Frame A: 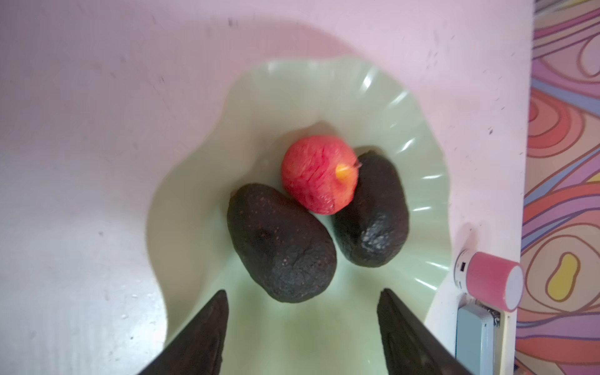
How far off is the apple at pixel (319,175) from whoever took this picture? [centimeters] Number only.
14.2
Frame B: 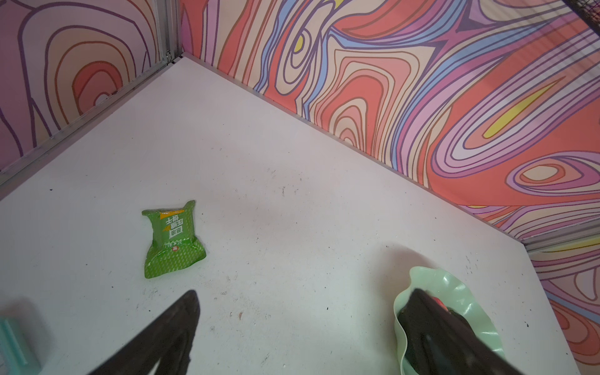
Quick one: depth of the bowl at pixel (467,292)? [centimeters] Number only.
38.4
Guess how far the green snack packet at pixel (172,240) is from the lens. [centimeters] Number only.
27.3
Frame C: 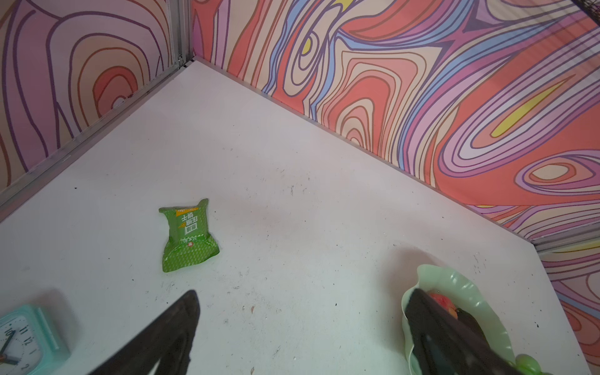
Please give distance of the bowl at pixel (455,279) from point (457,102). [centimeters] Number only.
35.2
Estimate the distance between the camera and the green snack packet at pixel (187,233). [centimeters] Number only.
28.7
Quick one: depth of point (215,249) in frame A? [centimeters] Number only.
13.0
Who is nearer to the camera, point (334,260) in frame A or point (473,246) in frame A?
point (334,260) in frame A
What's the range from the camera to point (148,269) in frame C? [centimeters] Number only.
26.7
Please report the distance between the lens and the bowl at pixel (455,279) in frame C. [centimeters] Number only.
38.5
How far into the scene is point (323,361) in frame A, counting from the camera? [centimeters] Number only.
15.9
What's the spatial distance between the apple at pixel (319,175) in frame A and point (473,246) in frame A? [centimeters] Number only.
33.9
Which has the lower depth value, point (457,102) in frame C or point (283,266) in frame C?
point (283,266) in frame C
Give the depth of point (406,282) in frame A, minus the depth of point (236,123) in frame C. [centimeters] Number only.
-24.2
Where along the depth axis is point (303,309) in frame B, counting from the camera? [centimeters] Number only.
31.5
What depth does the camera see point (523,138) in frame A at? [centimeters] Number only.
40.3
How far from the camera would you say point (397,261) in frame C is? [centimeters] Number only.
42.8
